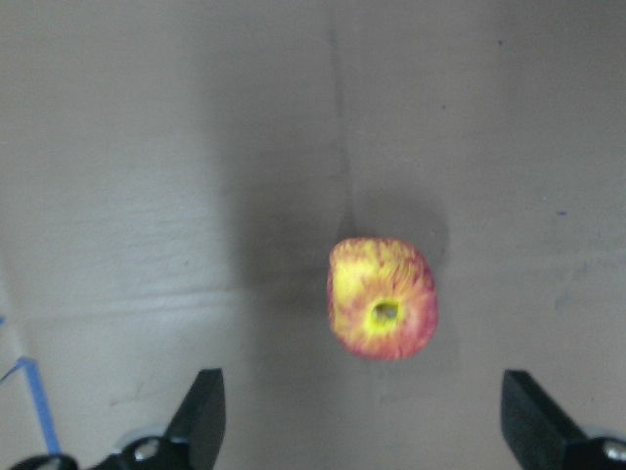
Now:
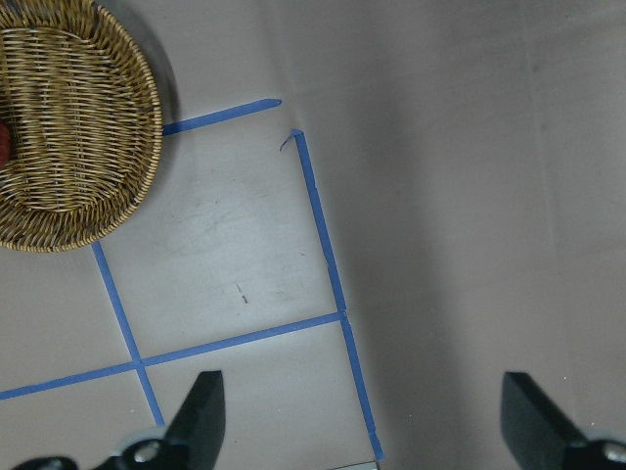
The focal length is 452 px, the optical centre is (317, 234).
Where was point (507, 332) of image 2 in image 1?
out of view
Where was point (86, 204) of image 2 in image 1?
out of view
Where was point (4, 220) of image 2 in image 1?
out of view
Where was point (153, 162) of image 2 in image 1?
out of view
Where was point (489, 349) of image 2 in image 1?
out of view
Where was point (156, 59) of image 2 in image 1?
out of view
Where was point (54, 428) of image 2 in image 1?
out of view
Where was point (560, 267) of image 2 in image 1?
out of view
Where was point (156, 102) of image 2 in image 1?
out of view
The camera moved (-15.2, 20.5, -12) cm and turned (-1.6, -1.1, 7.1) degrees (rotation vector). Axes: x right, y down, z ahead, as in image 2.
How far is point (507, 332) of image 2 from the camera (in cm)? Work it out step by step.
Match in image 1: out of view, so can't triangulate
Estimated depth ≈ 50.2 cm
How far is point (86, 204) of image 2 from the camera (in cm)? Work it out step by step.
Match in image 1: out of view, so can't triangulate
Estimated depth ≈ 45.5 cm
